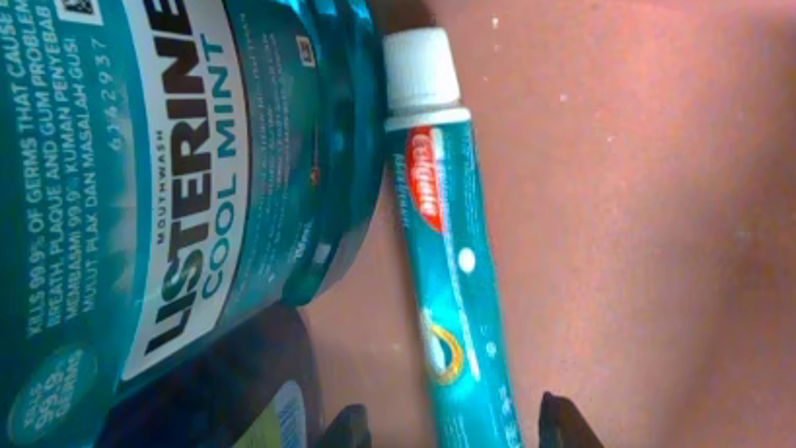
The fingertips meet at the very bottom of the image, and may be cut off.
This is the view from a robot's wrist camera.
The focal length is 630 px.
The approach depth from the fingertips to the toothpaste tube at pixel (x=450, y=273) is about 2.3 inches.
